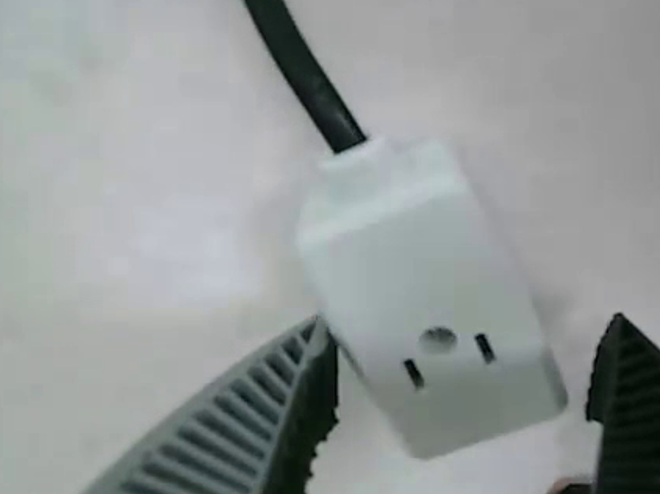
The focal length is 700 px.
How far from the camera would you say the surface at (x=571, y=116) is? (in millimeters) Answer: 110 mm.
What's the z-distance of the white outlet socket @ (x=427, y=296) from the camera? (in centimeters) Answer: 11.1 cm.
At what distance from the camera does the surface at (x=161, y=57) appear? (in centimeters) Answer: 10.9 cm.
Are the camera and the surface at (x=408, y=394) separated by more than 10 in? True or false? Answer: False.
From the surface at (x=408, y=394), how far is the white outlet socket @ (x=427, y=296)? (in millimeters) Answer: 19 mm.
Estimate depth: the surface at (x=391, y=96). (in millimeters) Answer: 110 mm.
